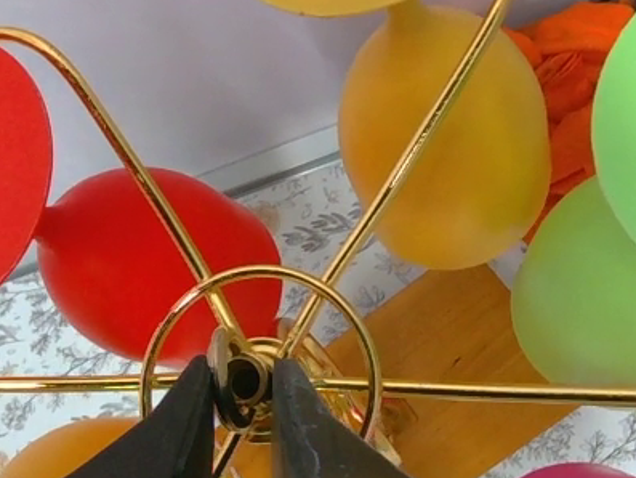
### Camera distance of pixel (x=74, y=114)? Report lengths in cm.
approx. 42.8 centimetres

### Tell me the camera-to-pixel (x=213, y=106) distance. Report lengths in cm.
approx. 46.9 centimetres

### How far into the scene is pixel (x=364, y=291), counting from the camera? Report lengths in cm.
approx. 49.4 centimetres

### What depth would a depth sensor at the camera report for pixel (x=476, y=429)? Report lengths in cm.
approx. 44.1 centimetres

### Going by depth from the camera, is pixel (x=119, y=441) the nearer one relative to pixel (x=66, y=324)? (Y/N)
Y

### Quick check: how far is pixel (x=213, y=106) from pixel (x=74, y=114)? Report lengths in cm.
approx. 9.3 centimetres

